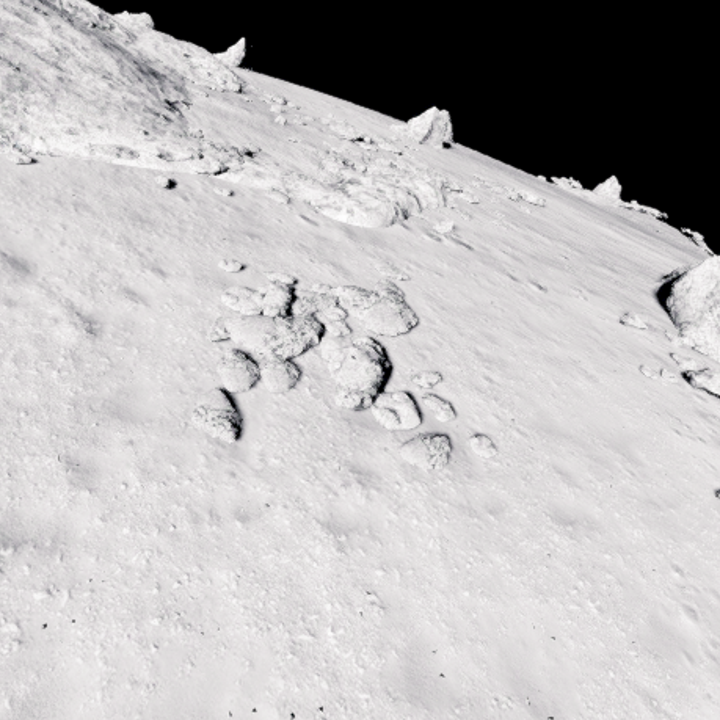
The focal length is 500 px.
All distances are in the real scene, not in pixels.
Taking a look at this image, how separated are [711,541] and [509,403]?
4.46 m

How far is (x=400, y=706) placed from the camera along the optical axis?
6.10 m

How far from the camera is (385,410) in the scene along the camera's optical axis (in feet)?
30.9

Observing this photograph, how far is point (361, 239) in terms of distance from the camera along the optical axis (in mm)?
15628

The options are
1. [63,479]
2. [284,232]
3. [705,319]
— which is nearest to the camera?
[63,479]

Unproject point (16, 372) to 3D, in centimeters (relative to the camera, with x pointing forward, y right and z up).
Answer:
(790, -542, -18)

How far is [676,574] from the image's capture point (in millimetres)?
8833

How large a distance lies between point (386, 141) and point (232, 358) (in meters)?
22.2

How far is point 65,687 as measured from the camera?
5.27 meters

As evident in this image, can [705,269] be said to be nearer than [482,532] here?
No

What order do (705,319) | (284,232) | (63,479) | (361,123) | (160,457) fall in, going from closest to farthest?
(63,479) < (160,457) < (284,232) < (705,319) < (361,123)

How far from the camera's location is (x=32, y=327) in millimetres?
8672

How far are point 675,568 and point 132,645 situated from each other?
8.72 meters

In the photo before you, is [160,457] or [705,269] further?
[705,269]

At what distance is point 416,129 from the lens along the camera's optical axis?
105 feet

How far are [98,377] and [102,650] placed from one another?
4.25 metres

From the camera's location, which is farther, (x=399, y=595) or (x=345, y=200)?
(x=345, y=200)

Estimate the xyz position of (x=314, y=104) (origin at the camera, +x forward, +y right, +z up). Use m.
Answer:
(33.38, -3.07, 17.27)

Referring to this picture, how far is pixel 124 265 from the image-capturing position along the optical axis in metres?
10.8

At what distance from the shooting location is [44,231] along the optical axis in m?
10.9

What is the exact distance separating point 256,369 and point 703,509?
944 cm

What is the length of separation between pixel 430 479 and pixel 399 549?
1575mm

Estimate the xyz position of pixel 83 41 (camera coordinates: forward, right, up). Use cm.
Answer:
(1875, -1050, 1214)
